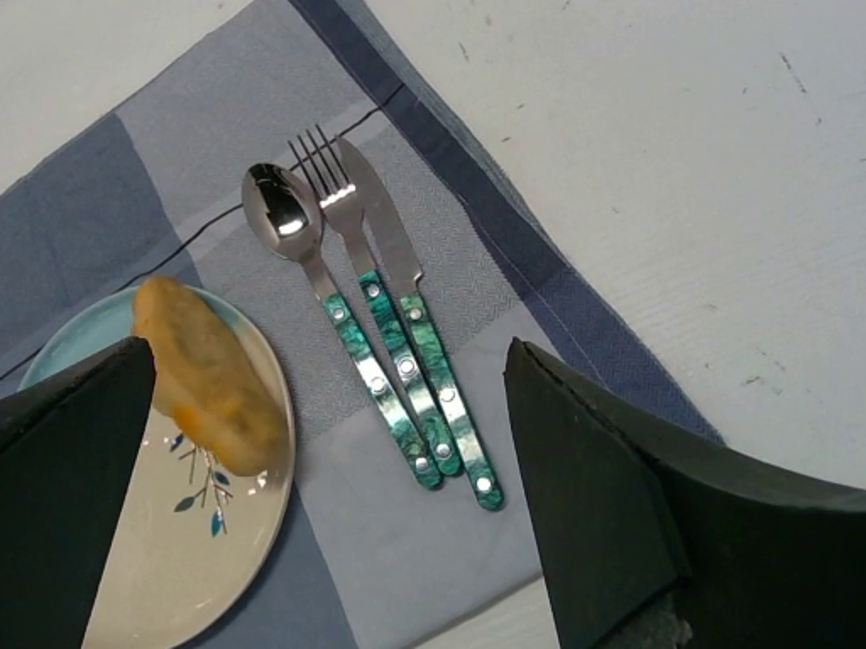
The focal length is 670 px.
- please estimate depth for the bread
Answer in centimeters. Digits only.
= 34.4
- Is the plate near (198, 526) to your left, gripper-wise? Answer yes or no.
= Yes.
- For alignment with the bread, would you move the gripper left or right?
= left
- How far ahead of the fingertips is the plate near (198, 526), measured along the gripper's pointing direction? Answer in centimeters. Digits only.
= 4.1
